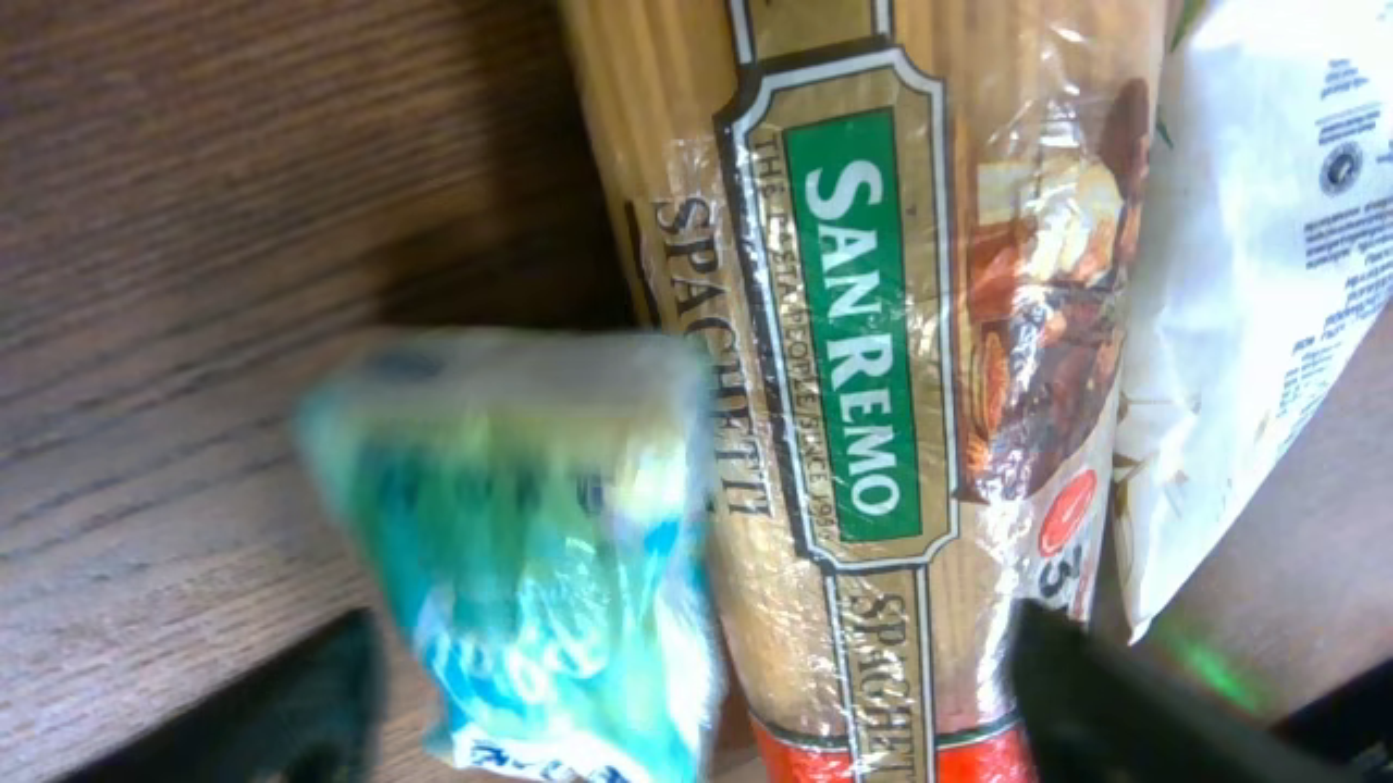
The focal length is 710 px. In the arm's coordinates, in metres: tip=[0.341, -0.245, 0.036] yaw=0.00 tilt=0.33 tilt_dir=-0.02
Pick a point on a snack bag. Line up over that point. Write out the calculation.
Snack bag: at (510, 446)
Spot straight below the gripper: (671, 595)
Offset right in the picture: about -0.020 m
Offset up in the picture: about 0.026 m
Picture right, in the arm's axes = (cos(yaw), sin(yaw)) = (cos(0.00), sin(0.00)) = (1.000, 0.000)
Picture up, in the arm's axes = (-sin(yaw), cos(yaw)) = (0.000, 1.000)
Move = offset right * picture right + offset up * picture up = -0.020 * (1.000, 0.000) + 0.026 * (0.000, 1.000) = (-0.020, 0.026) m
Goal = tip + move = (0.341, -0.245) + (-0.020, 0.026) = (0.321, -0.219) m
Length of the move = sqrt((-0.020)^2 + 0.026^2) = 0.033 m
Lined up already (within 0.02 m)? 0.033 >= 0.02, so no
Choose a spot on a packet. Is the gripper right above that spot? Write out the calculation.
Packet: at (873, 155)
Spot straight below the gripper: (671, 595)
Offset right in the picture: about 0.025 m
Offset up in the picture: about 0.061 m
Picture right, in the arm's axes = (cos(yaw), sin(yaw)) = (cos(0.00), sin(0.00)) = (1.000, 0.000)
Picture up, in the arm's axes = (-sin(yaw), cos(yaw)) = (0.000, 1.000)
Move = offset right * picture right + offset up * picture up = 0.025 * (1.000, 0.000) + 0.061 * (0.000, 1.000) = (0.025, 0.061) m
Goal = tip + move = (0.341, -0.245) + (0.025, 0.061) = (0.366, -0.184) m
Length of the move = sqrt(0.025^2 + 0.061^2) = 0.066 m
Lined up (within 0.02 m)? 0.066 >= 0.02, so no
